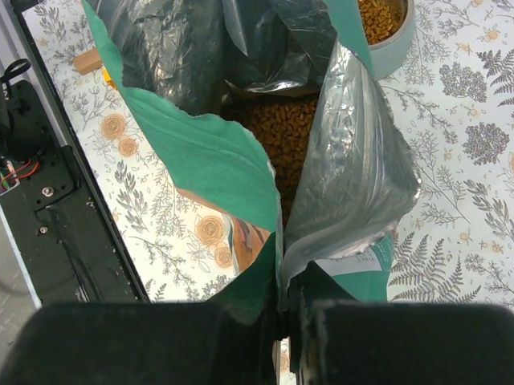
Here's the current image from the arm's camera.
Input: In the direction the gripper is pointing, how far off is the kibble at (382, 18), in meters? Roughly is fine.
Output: 0.42 m
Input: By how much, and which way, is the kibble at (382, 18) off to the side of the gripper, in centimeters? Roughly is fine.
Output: 13 cm right
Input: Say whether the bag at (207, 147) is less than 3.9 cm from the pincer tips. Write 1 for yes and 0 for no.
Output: 0
